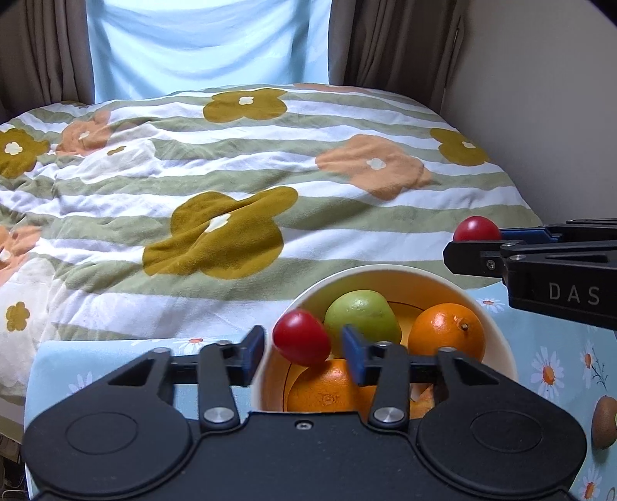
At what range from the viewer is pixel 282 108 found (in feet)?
2.678

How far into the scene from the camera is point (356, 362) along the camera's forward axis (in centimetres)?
10.5

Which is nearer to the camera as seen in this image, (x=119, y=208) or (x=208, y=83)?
(x=119, y=208)

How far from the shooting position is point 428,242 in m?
0.545

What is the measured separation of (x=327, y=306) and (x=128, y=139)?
828mm

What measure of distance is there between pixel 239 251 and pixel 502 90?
1101mm

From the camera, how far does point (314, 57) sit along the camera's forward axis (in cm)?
116.5

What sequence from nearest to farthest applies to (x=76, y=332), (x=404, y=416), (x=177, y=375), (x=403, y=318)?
(x=404, y=416), (x=177, y=375), (x=403, y=318), (x=76, y=332)

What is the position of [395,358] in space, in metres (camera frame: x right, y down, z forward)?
(0.030, 0.037, 0.093)

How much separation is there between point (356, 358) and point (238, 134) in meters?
0.744

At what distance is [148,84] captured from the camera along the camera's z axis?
1.044 meters

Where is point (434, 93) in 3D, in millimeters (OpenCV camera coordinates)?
(596, -751, 1123)

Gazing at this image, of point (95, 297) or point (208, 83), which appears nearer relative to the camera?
point (95, 297)

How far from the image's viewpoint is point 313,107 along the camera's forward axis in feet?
2.778

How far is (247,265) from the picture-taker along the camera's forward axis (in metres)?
0.466

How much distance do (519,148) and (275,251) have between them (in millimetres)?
959

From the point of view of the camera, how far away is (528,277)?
0.261 feet

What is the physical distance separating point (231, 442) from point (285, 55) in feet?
4.752

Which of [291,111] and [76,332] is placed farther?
[291,111]

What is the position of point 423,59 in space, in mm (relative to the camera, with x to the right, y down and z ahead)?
(534, -900, 1046)

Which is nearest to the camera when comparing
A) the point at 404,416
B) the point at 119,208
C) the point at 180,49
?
the point at 404,416

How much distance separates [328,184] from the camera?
0.601m

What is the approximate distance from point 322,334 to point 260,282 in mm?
314
